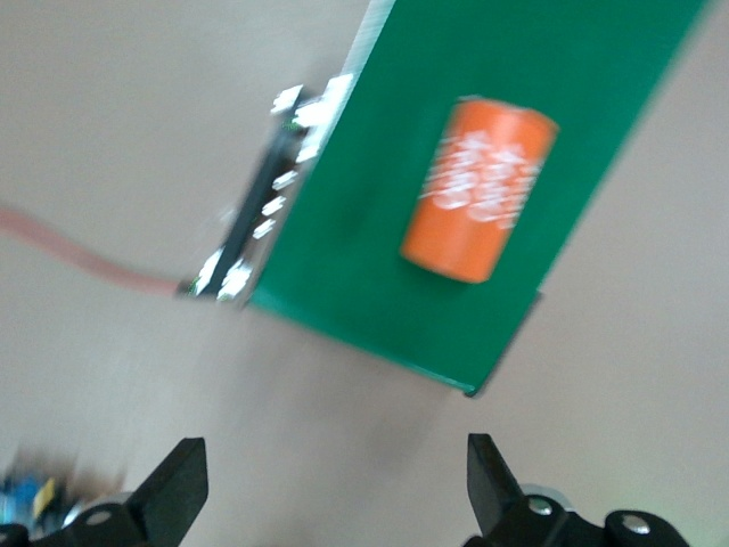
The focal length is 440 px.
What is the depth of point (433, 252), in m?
0.228
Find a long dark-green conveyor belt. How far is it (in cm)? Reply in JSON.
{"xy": [353, 239], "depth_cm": 24.0}
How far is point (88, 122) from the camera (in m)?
0.272
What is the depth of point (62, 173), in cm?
27.9
